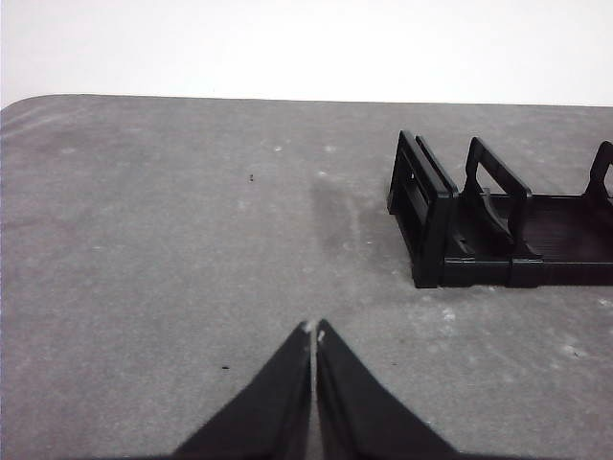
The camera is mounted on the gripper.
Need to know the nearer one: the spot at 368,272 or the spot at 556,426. the spot at 556,426
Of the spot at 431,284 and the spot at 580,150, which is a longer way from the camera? the spot at 580,150
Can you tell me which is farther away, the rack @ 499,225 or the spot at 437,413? the rack @ 499,225
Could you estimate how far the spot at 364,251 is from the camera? 0.359 metres
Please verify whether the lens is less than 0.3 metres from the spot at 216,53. no
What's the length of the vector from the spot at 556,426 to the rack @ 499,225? 0.162 metres
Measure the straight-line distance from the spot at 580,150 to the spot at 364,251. 0.392 metres
